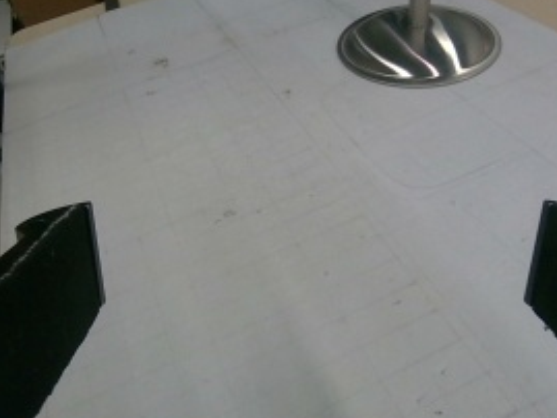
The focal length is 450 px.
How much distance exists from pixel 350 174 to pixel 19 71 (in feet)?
1.36

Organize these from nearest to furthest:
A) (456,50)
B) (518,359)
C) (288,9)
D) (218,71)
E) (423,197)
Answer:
1. (518,359)
2. (423,197)
3. (456,50)
4. (218,71)
5. (288,9)

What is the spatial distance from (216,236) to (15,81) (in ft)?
1.15

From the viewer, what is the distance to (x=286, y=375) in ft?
0.77

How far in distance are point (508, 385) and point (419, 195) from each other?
0.13 m

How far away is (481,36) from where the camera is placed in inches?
16.15

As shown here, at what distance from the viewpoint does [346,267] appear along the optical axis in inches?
10.74

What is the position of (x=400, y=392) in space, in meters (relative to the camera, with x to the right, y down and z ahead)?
(0.059, 0.089, 0.222)

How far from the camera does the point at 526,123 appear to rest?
1.102 feet

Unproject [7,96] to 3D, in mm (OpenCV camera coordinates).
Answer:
(-291, -121, 469)

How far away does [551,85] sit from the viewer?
0.36 m

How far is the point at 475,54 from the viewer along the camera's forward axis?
0.39 metres

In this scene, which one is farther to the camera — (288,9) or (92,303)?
(288,9)

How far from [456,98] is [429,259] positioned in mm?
162

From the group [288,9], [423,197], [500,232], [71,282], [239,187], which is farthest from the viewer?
[288,9]

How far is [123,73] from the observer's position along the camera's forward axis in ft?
1.52

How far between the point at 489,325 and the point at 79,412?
219 millimetres

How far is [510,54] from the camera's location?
0.39 meters

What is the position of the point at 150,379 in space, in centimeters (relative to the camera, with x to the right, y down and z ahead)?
(-6.9, 9.2, 24.2)

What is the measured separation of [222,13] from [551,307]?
20.53 inches

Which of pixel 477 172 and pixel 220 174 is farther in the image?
pixel 220 174

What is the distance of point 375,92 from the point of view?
0.38 meters

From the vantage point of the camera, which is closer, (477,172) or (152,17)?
(477,172)
